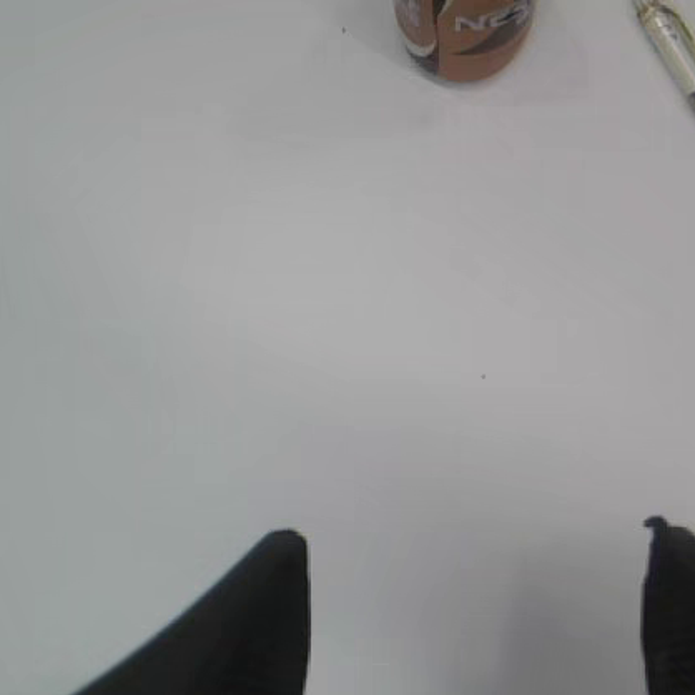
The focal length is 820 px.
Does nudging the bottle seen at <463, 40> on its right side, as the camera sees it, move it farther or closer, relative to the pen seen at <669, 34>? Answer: farther
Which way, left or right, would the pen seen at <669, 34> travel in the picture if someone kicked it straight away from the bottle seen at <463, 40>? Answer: right
